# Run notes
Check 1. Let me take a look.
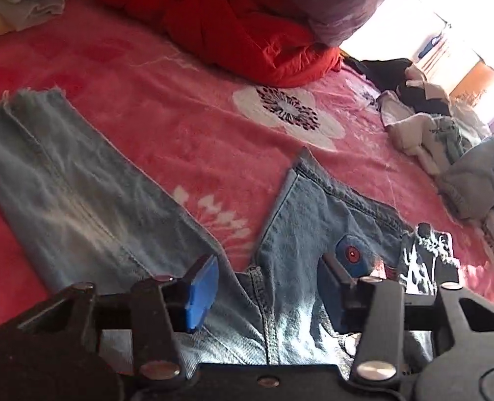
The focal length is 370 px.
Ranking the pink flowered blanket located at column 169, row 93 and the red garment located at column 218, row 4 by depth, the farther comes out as the red garment.
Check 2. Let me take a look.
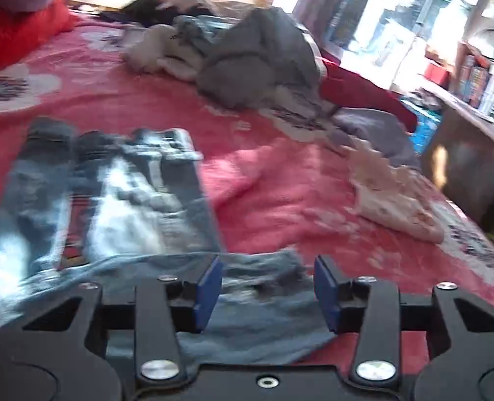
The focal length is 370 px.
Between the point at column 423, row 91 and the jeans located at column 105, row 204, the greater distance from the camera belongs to the point at column 423, row 91.
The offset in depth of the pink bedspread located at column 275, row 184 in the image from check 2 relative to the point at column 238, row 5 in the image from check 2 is -655 mm.
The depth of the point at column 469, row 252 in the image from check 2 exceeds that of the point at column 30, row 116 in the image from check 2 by 120 mm.
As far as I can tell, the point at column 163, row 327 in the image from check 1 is 76 mm from the camera.
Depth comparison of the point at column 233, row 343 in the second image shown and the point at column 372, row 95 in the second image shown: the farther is the point at column 372, row 95 in the second image shown.
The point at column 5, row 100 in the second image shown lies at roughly 425 mm from the camera.
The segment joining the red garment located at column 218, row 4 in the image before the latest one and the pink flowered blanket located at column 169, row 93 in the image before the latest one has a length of 192 mm.
